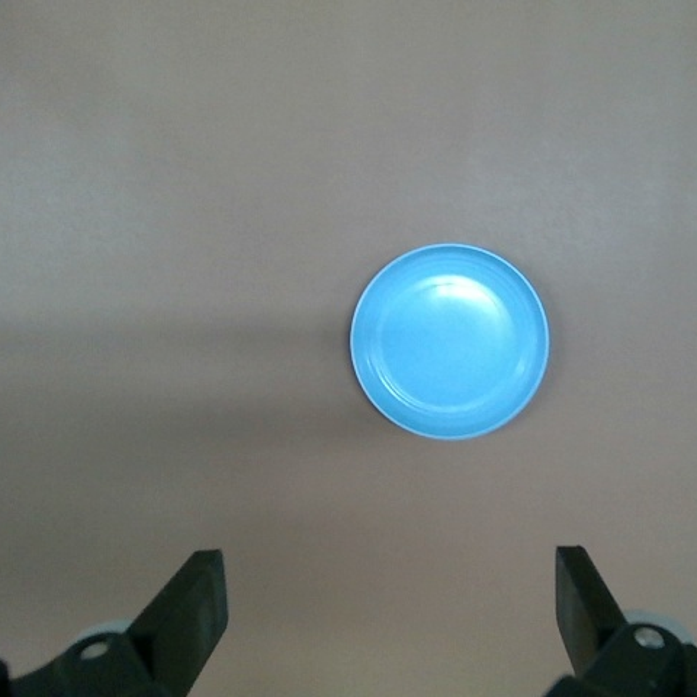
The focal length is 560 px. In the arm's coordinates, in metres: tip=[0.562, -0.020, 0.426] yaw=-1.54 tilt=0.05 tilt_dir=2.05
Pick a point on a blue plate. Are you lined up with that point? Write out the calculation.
Blue plate: pixel (449, 327)
Spot straight below the gripper: (434, 351)
Offset right in the image: about 0.015 m
Offset up in the image: about 0.025 m
Image right, in the arm's axes = (cos(yaw), sin(yaw)) = (cos(-1.54), sin(-1.54)) = (0.031, -1.000)
Image up, in the arm's axes = (-sin(yaw), cos(yaw)) = (1.000, 0.031)
Move = offset right * image right + offset up * image up = 0.015 * (0.031, -1.000) + 0.025 * (1.000, 0.031) = (0.025, -0.014) m
Goal = tip + move = (0.562, -0.020) + (0.025, -0.014) = (0.587, -0.034) m
Length of the move = sqrt(0.025^2 + (-0.014)^2) = 0.029 m
Lined up (within 0.02 m)? 0.029 >= 0.02, so no
